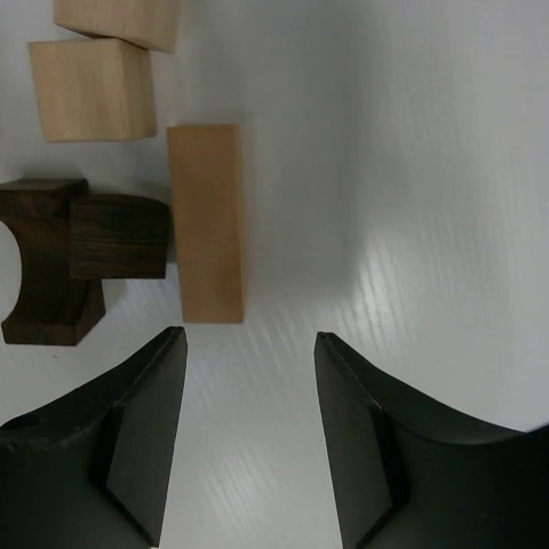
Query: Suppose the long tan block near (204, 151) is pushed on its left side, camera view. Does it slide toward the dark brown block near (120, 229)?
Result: no
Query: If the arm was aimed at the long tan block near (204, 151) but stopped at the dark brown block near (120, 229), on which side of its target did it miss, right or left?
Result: left
